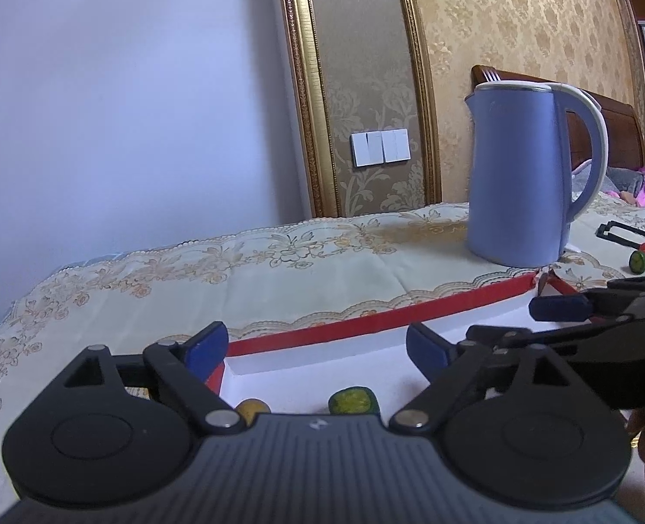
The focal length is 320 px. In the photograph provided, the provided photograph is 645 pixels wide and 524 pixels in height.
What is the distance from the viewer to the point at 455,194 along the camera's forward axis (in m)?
0.986

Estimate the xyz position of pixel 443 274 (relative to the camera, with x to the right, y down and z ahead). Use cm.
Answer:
(14.5, 1.6, 36.7)

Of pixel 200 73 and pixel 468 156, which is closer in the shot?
pixel 200 73

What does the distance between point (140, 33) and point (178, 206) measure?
1.673 ft

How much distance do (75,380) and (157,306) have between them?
33.9cm

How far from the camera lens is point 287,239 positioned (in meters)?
0.530

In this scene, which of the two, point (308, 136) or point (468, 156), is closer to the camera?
point (308, 136)

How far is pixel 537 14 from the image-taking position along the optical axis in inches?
33.51

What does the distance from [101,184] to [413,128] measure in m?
0.887

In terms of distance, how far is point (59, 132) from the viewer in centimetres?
61.2

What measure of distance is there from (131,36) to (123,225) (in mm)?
533

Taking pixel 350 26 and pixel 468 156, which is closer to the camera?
pixel 350 26

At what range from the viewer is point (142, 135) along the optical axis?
0.707 metres

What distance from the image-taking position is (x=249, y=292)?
0.386m

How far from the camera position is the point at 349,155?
0.809 meters

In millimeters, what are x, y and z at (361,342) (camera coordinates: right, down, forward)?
(32, 66, 260)

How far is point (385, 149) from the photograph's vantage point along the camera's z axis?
0.825 m
